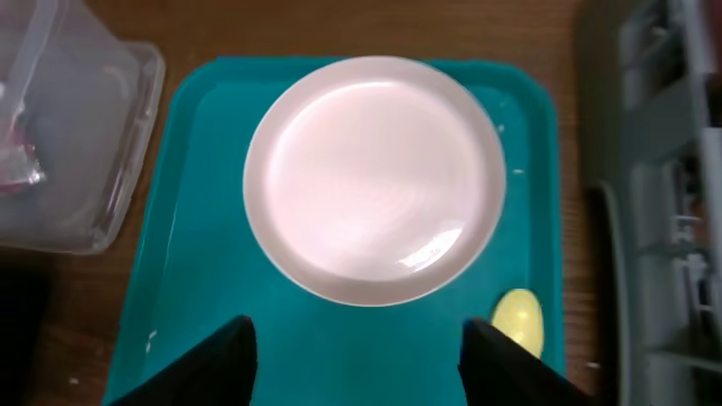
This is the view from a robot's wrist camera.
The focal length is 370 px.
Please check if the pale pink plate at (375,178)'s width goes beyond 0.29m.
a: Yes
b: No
b
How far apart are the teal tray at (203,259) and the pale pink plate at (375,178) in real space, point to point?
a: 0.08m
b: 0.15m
b
